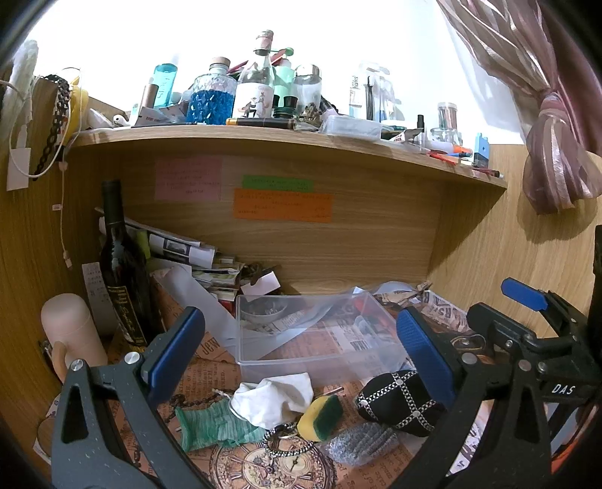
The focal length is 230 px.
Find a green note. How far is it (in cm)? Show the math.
Pixel: (258, 182)
Edges: (242, 181), (313, 185)
Size in pixels = √((313 − 242)² + (185 − 181)²) = 71 px
True size ≈ 14.5 cm
Depth = focal length × true size / size in pixels = 230 × 14.5 / 71 = 47.0 cm
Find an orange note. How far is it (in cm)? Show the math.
Pixel: (251, 204)
Edges: (234, 203), (331, 208)
Size in pixels = √((331 − 234)² + (208 − 203)²) = 97 px
True size ≈ 20.7 cm
Depth = focal length × true size / size in pixels = 230 × 20.7 / 97 = 49.1 cm
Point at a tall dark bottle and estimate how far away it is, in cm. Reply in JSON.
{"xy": [122, 257], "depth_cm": 22.8}
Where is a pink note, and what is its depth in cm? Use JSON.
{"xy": [180, 179], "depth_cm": 41.3}
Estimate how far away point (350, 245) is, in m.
0.529
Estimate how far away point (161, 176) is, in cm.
40.1
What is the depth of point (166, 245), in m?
0.319
